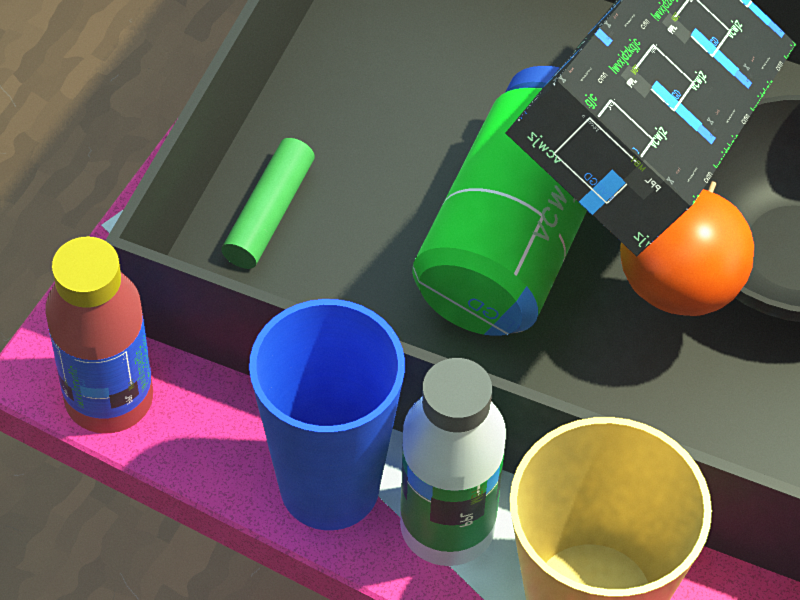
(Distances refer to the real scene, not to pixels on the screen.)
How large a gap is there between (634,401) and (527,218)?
0.348 feet

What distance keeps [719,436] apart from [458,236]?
16.2 cm

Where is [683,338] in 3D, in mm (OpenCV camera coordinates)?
(142, 19, 1179)

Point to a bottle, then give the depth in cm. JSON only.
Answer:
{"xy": [452, 465], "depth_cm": 103.3}

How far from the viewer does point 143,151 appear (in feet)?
6.57

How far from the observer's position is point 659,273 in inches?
43.17

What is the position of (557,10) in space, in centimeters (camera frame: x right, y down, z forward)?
(8.7, -15.9, 129.2)

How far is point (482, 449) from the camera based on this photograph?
1.03 m

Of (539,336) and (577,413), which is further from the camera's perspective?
(539,336)

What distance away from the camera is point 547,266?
114.4cm

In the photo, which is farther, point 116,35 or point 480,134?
point 116,35

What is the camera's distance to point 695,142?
3.486 feet

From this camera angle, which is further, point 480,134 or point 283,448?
point 480,134

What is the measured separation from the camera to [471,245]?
1.13 metres

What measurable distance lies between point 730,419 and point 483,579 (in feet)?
0.49

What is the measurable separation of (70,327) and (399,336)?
0.18m

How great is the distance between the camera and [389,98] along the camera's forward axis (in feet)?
4.13

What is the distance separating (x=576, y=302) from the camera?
1.19m
